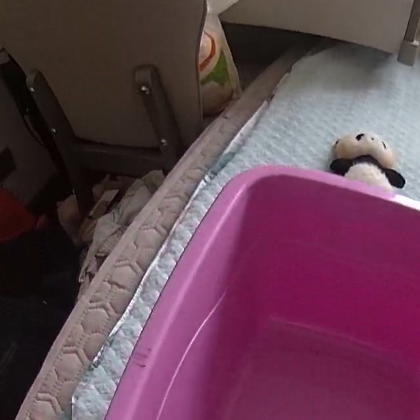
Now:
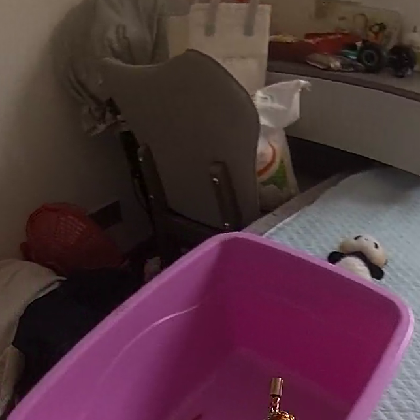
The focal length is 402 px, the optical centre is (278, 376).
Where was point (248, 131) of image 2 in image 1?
[189, 21]
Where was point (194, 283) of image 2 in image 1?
[222, 262]
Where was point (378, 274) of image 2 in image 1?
[398, 181]
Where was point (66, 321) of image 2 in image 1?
out of view
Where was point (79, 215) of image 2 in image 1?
out of view
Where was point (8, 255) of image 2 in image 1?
out of view
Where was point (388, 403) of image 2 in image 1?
out of view
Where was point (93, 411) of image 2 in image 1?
out of view
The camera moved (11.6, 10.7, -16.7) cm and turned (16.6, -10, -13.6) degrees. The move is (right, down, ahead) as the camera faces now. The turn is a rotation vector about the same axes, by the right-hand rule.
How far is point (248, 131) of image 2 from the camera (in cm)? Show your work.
Same point in image 1: (189, 21)
Lens distortion: too large to triangulate
Estimated depth ≈ 66.1 cm
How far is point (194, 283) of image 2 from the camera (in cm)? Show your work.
Same point in image 1: (222, 262)
Lens distortion: small
Without the rotation = (222, 262) rotated by (-16.6, 10, 13.6) degrees = (307, 380)
Parallax in x = 307 − 194 = 113 px
Pixels from centre = 307 − 278 = 29 px
Depth = (focal length × move right − pixels from centre × move ahead) ÷ parallax = (402 × 11.6 − 29 × (-16.7)) ÷ 113 = (4663.2 − (-484.3)) ÷ 113 = 5147.5 ÷ 113 = 45.6 cm
